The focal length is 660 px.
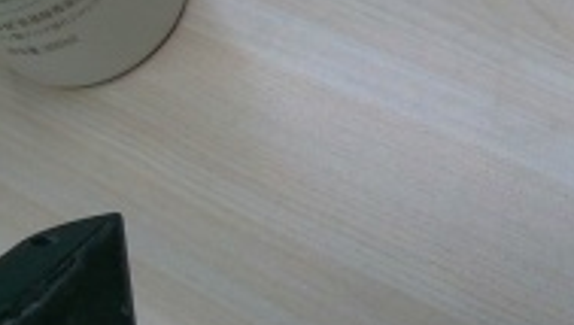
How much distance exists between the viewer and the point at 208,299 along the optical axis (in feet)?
0.684

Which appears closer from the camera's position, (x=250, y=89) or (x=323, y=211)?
(x=323, y=211)

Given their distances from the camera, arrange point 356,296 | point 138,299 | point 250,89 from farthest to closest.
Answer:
point 250,89
point 138,299
point 356,296

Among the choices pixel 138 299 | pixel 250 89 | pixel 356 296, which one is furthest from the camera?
pixel 250 89

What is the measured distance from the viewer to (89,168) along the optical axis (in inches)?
9.46

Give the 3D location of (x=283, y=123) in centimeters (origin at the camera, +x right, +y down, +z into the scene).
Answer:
(0.0, -1.3, 22.7)

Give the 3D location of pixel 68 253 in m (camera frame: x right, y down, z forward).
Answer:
(-0.025, 0.011, 0.081)

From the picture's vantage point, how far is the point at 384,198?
20.5 centimetres

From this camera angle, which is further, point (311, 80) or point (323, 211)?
point (311, 80)

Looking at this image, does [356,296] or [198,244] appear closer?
[356,296]

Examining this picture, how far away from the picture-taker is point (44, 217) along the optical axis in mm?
237

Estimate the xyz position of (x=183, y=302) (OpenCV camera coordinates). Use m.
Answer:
(-0.031, 0.044, 0.210)

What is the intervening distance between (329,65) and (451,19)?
0.045m

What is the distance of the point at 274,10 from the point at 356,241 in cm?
9.5

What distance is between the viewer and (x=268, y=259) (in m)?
0.208

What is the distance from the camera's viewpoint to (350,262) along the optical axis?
200 millimetres

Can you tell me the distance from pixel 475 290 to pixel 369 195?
0.146 ft

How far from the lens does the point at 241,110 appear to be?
0.233m

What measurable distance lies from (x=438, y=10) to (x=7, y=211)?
0.538ft

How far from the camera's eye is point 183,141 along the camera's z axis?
9.23 inches

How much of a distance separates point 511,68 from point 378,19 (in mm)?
51

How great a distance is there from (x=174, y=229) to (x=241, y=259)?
26mm

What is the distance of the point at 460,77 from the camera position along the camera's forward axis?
21.5cm
